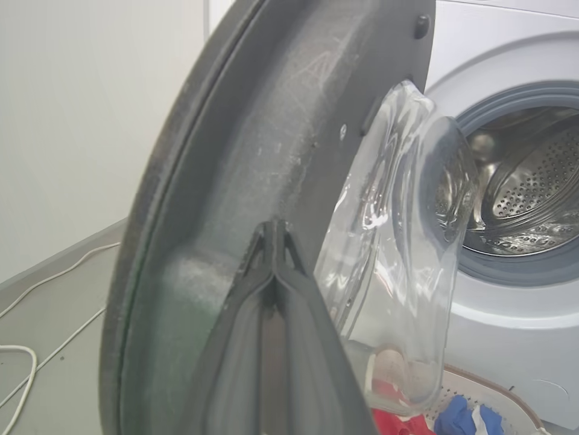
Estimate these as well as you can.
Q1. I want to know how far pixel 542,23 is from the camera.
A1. It's 0.356 m away.

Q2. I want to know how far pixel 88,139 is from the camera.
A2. It's 0.777 m away.

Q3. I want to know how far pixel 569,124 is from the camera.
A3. It's 0.679 m away.

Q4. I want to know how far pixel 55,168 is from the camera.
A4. It's 0.729 m away.

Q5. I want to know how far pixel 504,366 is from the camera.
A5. It's 0.586 m away.

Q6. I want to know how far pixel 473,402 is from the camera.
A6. It's 0.560 m away.

